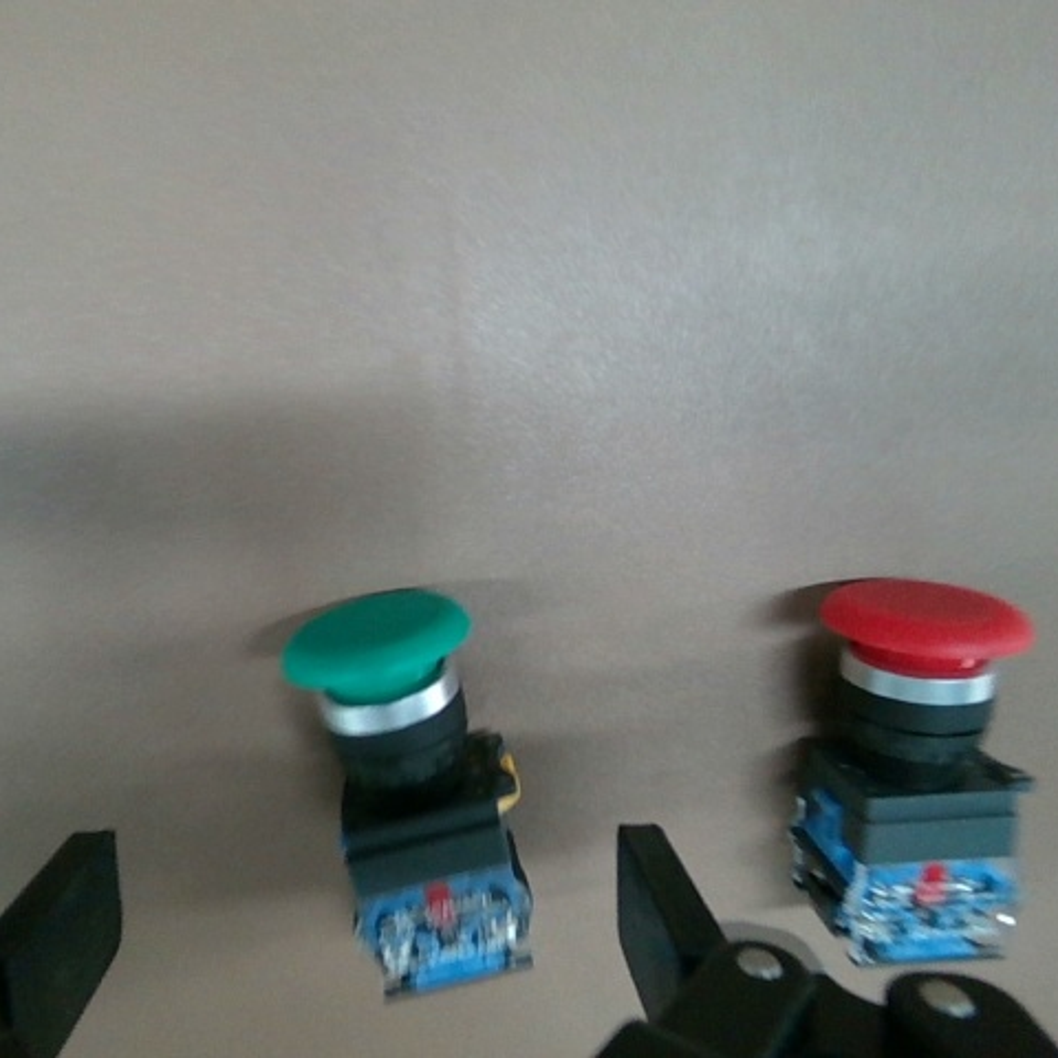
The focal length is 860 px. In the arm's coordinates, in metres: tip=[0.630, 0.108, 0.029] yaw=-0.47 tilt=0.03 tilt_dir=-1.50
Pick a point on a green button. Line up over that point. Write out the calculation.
Green button: at (400, 805)
Where the gripper would land: (369, 826)
Error right in the picture ≈ 0.007 m
Error up in the picture ≈ 0.002 m
Picture right, in the arm's axes = (cos(yaw), sin(yaw)) = (cos(-0.47), sin(-0.47)) = (0.892, -0.453)
Picture up, in the arm's axes = (-sin(yaw), cos(yaw)) = (0.453, 0.892)
Move = error right * picture right + error up * picture up = 0.007 * (0.892, -0.453) + 0.002 * (0.453, 0.892) = (0.007, -0.001) m
Target = tip + move = (0.630, 0.108) + (0.007, -0.001) = (0.637, 0.107) m
Distance to move = sqrt(0.007^2 + (-0.001)^2) = 0.007 m
Lined up to begin with (within 0.02 m)? 0.007 < 0.02, so yes
